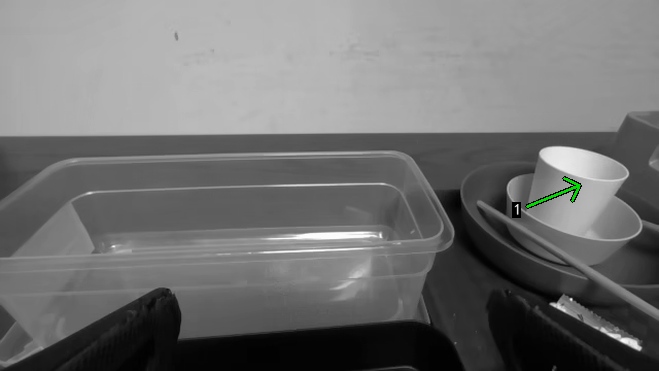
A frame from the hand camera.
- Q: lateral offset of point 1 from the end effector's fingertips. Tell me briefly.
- Best guess: 229 mm right.
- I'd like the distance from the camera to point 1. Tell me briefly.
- 306 mm, roughly.
